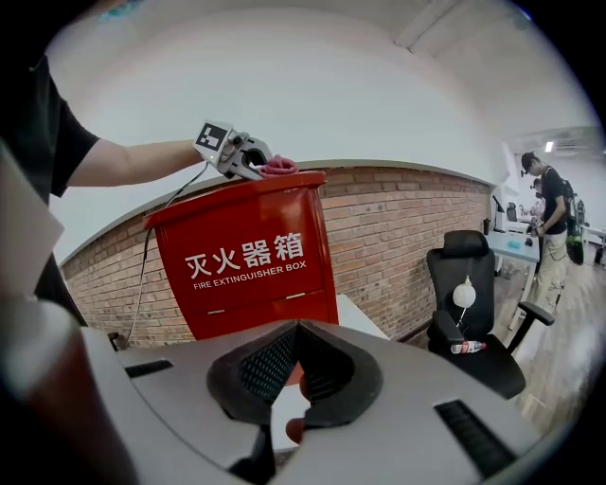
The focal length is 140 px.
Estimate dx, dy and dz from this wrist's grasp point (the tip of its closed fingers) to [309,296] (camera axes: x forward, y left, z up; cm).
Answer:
(17.4, -2.1, -5.0)

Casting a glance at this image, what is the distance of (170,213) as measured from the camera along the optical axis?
203 millimetres

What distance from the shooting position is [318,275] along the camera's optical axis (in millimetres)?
276

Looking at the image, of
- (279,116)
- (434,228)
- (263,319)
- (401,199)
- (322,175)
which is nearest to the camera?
(322,175)

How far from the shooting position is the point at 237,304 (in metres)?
0.26

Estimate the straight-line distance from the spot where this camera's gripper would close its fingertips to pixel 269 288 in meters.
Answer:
0.17

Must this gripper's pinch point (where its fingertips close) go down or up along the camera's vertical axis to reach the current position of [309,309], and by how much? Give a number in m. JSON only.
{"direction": "down", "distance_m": 0.080}

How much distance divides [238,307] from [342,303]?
599mm

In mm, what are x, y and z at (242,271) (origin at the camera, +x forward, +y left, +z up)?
(250, 108, -47)

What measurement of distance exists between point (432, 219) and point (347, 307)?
972 mm

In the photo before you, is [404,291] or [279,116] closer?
[279,116]

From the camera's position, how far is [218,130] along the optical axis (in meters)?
0.23

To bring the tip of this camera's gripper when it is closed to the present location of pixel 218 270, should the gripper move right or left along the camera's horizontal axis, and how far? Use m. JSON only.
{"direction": "left", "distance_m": 0.148}

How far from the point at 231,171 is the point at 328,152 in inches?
16.86

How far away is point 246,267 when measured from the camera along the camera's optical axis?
0.821 feet

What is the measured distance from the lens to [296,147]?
51.8 cm

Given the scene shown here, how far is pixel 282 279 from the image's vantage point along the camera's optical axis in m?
0.27

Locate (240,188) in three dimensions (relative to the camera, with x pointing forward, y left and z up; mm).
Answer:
(216, 101, 95)

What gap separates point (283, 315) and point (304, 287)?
76 millimetres

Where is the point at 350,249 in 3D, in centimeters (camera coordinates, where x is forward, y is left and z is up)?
(77.8, -27.3, -2.1)

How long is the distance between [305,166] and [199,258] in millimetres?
533

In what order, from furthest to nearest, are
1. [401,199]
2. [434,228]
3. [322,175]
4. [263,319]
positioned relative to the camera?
[434,228]
[401,199]
[263,319]
[322,175]

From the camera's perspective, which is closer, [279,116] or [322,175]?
[322,175]

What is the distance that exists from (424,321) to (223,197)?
1845 millimetres

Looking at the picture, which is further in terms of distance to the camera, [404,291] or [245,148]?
[404,291]

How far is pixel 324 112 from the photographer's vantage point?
0.51 metres

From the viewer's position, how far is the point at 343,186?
0.71 metres
